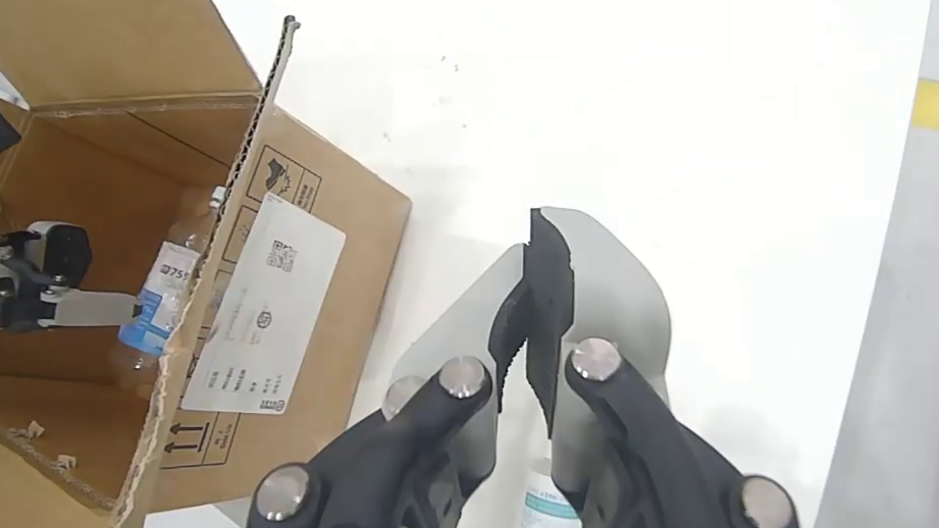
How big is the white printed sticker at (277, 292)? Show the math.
True span: about 12.5 cm
Edge pixels: (230, 411), (308, 214)
Apparent span = sqrt((308 - 230)^2 + (411 - 214)^2) = 212 px
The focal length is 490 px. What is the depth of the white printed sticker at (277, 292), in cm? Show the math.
Distance = focal length * true span / apparent span = 490 * 12.5 / 212 = 28.9 cm
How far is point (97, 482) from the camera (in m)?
0.26
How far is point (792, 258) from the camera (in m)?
0.31
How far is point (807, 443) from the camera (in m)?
0.28
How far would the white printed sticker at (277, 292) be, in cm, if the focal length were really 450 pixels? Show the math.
Distance = focal length * true span / apparent span = 450 * 12.5 / 212 = 26.5 cm
